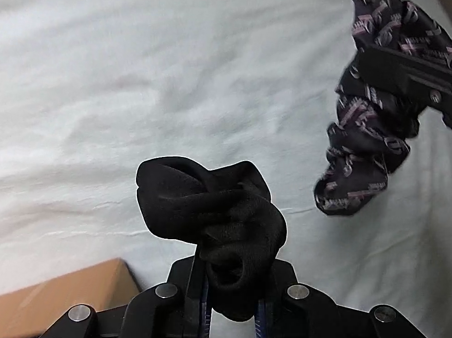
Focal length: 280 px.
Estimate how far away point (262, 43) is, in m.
0.197
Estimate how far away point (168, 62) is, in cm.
18.3
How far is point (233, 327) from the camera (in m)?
0.192
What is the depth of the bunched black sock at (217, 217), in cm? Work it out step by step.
Real size ≈ 5.3 cm
Endpoints: (169, 157), (266, 278)
Size in pixels = sqrt((266 - 169)^2 + (278 - 157)^2) = 155 px
Distance = focal length * real size / size in pixels = 280 * 5.3 / 155 = 9.6 cm
